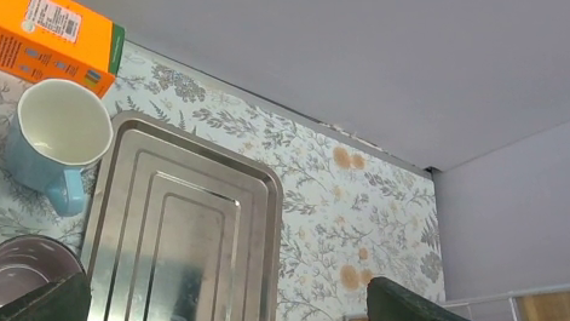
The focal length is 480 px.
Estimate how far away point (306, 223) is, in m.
0.705
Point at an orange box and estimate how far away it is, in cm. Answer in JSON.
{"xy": [35, 34], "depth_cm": 46.3}
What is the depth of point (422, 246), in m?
0.854
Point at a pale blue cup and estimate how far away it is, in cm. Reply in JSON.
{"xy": [59, 135], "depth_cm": 45.7}
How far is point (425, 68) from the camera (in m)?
0.665
